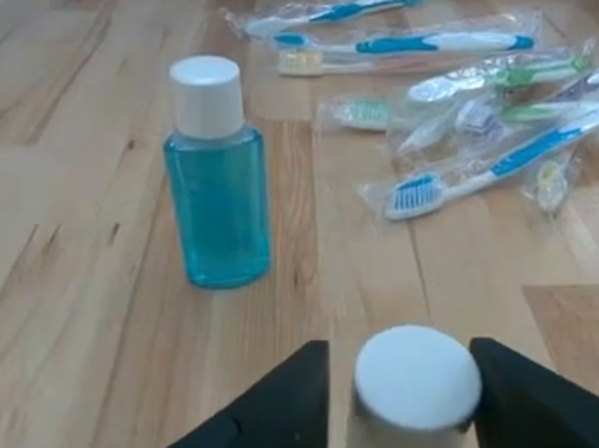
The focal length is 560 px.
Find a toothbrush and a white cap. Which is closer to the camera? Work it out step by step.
Toothbrush: pixel (421, 195), depth ~ 27.3 cm
White cap: pixel (204, 76), depth ~ 17.8 cm
Depths: 17.8 < 27.3
Closer to the camera: white cap
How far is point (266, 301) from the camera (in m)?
0.228
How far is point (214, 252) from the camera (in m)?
0.217
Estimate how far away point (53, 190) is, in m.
0.276
